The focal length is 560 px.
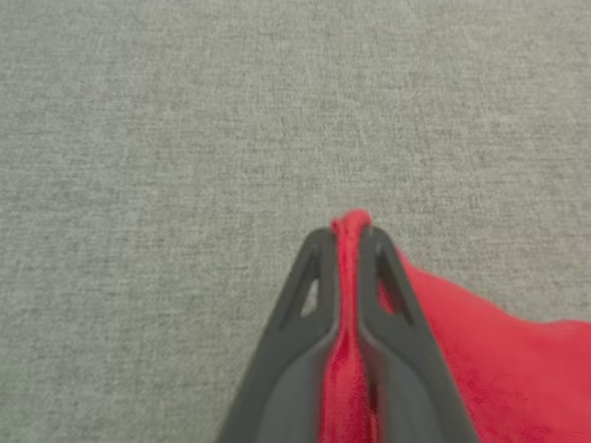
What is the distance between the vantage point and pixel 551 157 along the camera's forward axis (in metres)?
0.154

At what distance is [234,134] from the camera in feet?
0.514

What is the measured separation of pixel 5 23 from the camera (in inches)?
7.20

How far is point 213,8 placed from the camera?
7.40 inches

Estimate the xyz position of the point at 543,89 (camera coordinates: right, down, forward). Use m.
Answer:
(0.077, -0.041, 0.169)

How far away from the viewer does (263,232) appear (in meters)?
0.140

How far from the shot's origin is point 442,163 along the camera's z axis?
6.00 inches

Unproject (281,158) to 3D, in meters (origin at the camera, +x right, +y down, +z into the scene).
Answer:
(-0.004, -0.017, 0.152)

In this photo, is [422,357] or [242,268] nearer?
[422,357]

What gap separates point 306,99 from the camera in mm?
164

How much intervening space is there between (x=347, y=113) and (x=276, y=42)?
0.037m

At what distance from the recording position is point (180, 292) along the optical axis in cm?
13.1

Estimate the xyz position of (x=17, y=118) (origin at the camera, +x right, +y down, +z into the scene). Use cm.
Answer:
(-7.8, -2.9, 16.0)

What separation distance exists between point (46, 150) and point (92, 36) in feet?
0.154

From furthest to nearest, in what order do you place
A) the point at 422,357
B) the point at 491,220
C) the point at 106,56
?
the point at 106,56
the point at 491,220
the point at 422,357

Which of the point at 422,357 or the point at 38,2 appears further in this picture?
the point at 38,2

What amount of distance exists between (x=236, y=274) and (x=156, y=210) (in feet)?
0.091

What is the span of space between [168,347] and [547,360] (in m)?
0.082

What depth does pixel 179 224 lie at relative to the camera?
14.1 centimetres

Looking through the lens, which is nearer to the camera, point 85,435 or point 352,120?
point 85,435

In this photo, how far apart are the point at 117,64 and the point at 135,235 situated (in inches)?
2.47

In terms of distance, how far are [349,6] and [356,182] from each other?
0.249 feet

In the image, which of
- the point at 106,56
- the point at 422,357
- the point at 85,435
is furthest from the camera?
the point at 106,56
